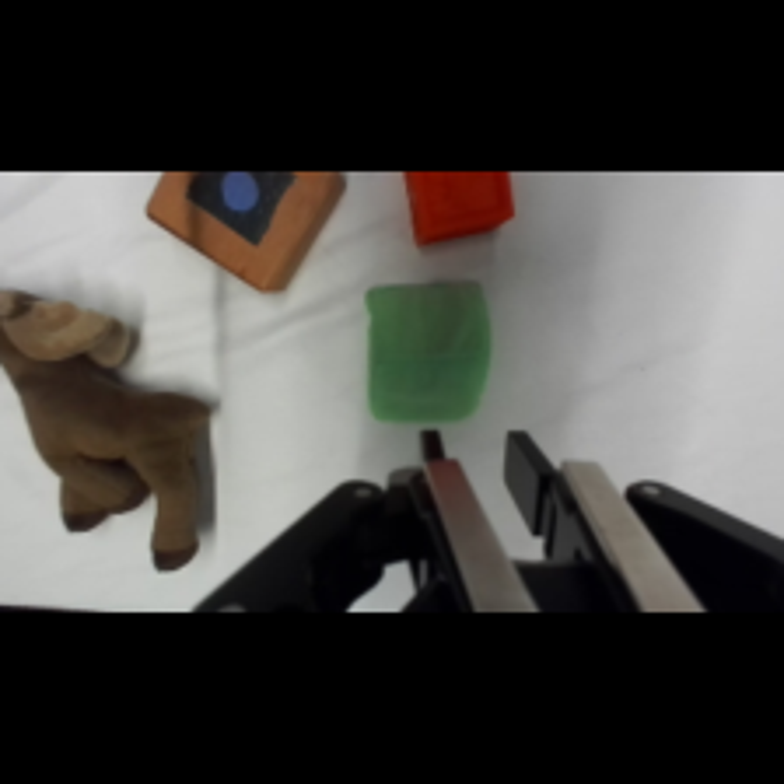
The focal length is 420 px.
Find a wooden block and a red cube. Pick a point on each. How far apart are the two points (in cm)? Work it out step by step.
Wooden block: pixel (260, 225), depth ~ 26.3 cm
Red cube: pixel (446, 204), depth ~ 24.6 cm
Difference in the image plane ~ 11.3 cm
Depth difference = 26.3 - 24.6 = 1.7 cm
Straight-line distance = sqrt(difference in the image plane**2 + depth difference**2) = sqrt(11.3**2 + 1.7**2) = 11.4 cm
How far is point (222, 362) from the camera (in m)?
0.320
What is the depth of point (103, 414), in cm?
27.8
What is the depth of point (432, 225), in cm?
24.9
